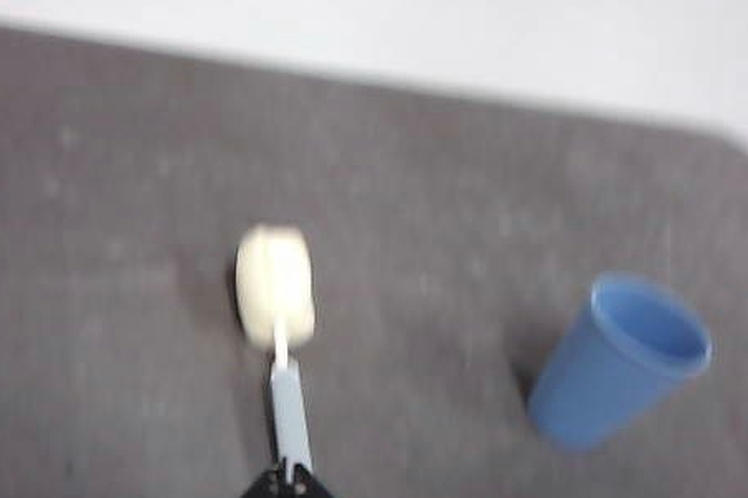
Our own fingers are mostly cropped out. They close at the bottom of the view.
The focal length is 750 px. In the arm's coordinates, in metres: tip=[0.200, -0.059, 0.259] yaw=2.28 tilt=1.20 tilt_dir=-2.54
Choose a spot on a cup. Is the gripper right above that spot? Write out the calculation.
Cup: pixel (634, 343)
Where the gripper would land: below the picture
Error right in the picture ≈ 0.278 m
Error up in the picture ≈ 0.277 m
Picture right, in the arm's axes = (cos(yaw), sin(yaw)) = (cos(2.28), sin(2.28)) = (-0.651, 0.759)
Picture up, in the arm's axes = (-sin(yaw), cos(yaw)) = (-0.759, -0.651)
Move = error right · picture right + error up · picture up = 0.278 · (-0.651, 0.759) + 0.277 · (-0.759, -0.651) = (-0.391, 0.031) m
New position = tip + move = (0.200, -0.059) + (-0.391, 0.031) = (-0.191, -0.028) m
Length of the move = √((-0.391)² + 0.031²) = 0.392 m
Lined up (within 0.02 m)? 0.392 ≥ 0.02, so no
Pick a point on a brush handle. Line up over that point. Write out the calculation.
Brush handle: pixel (286, 393)
Where the gripper would land: below the picture
Error right in the picture ≈ 0.063 m
Error up in the picture ≈ 0.240 m
Picture right, in the arm's axes = (cos(yaw), sin(yaw)) = (cos(2.28), sin(2.28)) = (-0.651, 0.759)
Picture up, in the arm's axes = (-sin(yaw), cos(yaw)) = (-0.759, -0.651)
Move = error right · picture right + error up · picture up = 0.063 · (-0.651, 0.759) + 0.240 · (-0.759, -0.651) = (-0.223, -0.108) m
New position = tip + move = (0.200, -0.059) + (-0.223, -0.108) = (-0.023, -0.167) m
Length of the move = √((-0.223)² + (-0.108)²) = 0.248 m
Lined up already (within 0.02 m)? 0.248 ≥ 0.02, so no
